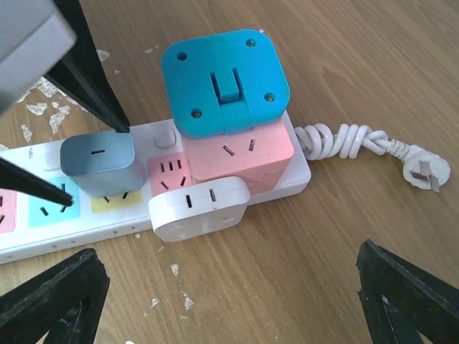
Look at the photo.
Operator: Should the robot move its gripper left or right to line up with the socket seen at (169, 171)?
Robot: left
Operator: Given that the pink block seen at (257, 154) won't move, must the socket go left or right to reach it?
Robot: right
